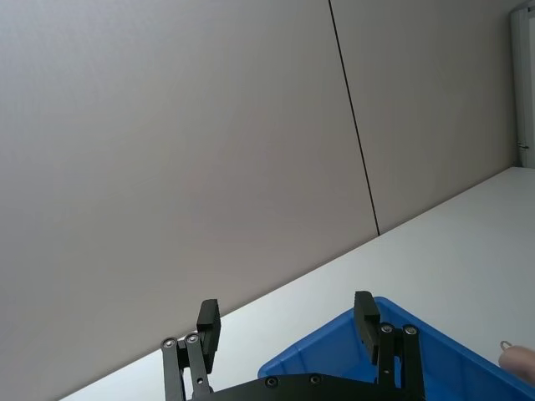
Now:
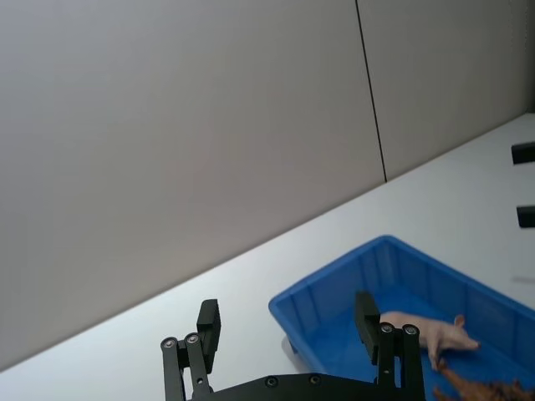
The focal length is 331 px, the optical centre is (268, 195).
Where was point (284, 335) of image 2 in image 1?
out of view
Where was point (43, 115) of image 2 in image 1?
[39, 172]
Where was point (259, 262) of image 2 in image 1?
[251, 320]
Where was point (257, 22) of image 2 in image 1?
[251, 85]
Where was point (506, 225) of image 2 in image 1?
[499, 284]
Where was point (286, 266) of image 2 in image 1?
[278, 324]
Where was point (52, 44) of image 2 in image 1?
[54, 106]
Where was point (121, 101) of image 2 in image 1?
[117, 159]
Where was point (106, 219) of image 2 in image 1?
[95, 275]
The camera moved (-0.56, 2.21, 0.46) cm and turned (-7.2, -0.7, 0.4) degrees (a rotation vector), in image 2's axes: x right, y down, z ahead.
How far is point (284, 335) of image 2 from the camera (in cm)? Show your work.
In image 1: out of view, so can't triangulate
Estimated depth ≈ 41.2 cm
